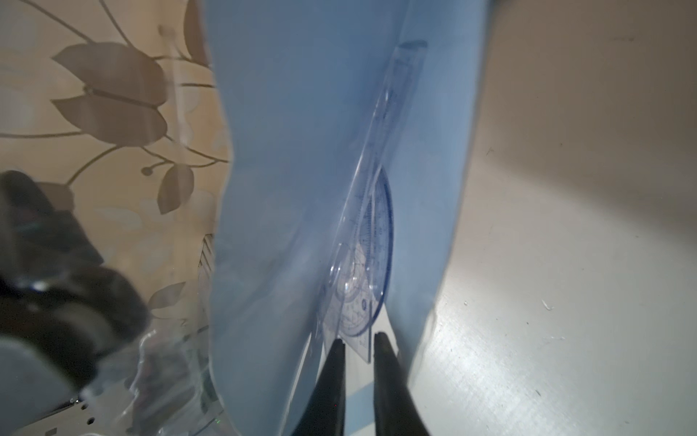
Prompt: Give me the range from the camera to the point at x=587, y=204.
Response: 0.147 m, roughly.

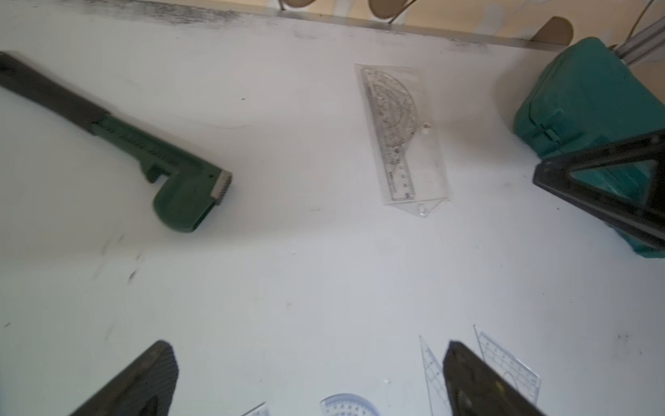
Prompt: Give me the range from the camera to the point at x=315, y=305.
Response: 0.243 m, roughly.

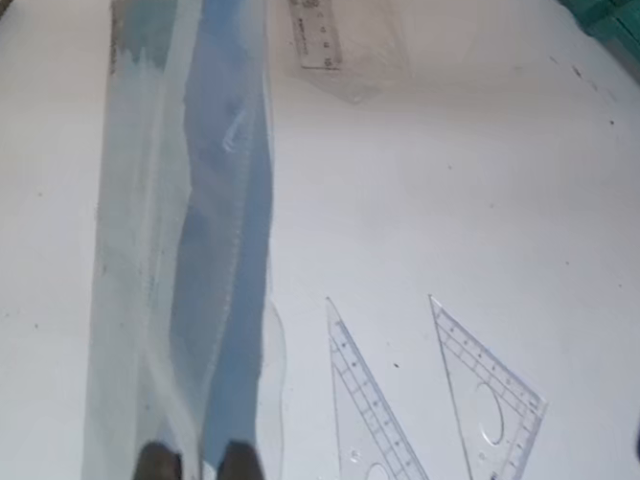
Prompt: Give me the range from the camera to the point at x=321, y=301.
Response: 0.353 m, roughly.

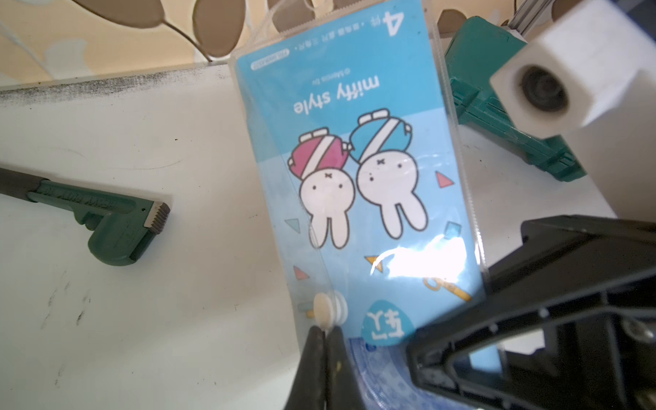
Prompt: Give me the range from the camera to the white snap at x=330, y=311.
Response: 0.097 m, roughly.

